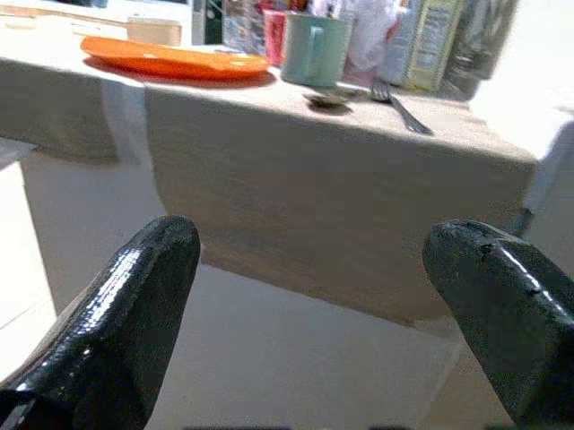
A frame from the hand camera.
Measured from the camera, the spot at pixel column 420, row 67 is 54.1 centimetres away.
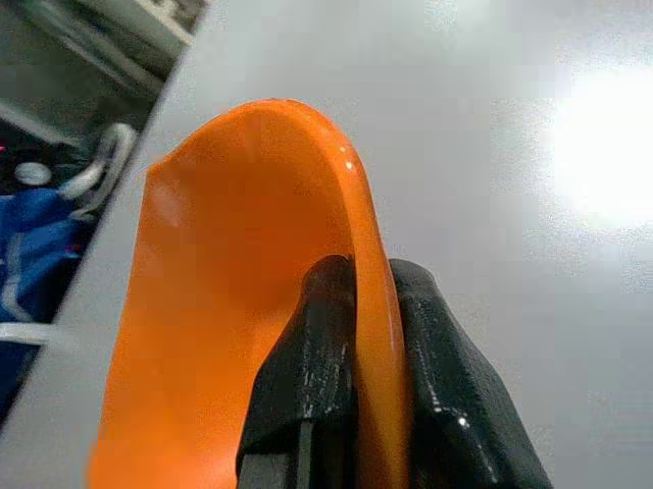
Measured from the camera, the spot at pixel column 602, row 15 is 21.8 centimetres away.
